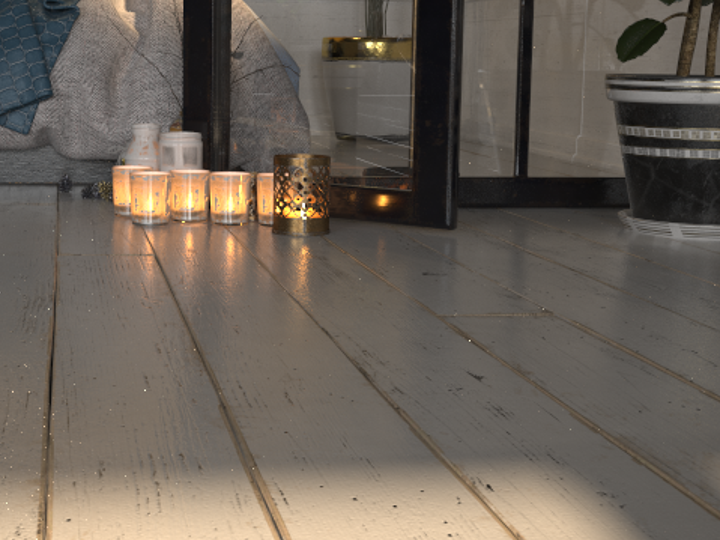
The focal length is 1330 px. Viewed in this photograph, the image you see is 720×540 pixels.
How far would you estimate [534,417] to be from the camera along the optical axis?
1.22 metres

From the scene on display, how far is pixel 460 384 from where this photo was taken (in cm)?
134

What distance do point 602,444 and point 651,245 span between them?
4.18 ft

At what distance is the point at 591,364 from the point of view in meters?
1.44

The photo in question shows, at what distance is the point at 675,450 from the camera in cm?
114

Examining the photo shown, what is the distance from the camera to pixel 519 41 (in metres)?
2.88

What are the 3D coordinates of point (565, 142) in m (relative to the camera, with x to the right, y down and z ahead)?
(0.45, -0.28, 2.94)

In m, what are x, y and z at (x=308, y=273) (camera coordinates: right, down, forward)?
(-0.08, 0.00, 1.99)

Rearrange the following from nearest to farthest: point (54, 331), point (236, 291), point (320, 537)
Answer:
point (320, 537)
point (54, 331)
point (236, 291)

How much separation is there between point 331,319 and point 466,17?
137 centimetres

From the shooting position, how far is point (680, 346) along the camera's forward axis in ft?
5.06

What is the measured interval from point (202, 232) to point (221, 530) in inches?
60.4

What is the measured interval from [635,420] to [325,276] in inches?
31.9

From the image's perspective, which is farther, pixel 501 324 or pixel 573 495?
pixel 501 324

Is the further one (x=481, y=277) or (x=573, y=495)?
(x=481, y=277)

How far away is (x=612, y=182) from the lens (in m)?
2.96

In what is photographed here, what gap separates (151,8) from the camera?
3171mm

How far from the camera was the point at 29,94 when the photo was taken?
2.97m

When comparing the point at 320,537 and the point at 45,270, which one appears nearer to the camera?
the point at 320,537

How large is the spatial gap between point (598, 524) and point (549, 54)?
2062 mm

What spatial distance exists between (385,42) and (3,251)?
83cm

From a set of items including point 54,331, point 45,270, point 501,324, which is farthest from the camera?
point 45,270

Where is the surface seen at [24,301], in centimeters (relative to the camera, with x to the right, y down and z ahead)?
(-43, 4, 170)
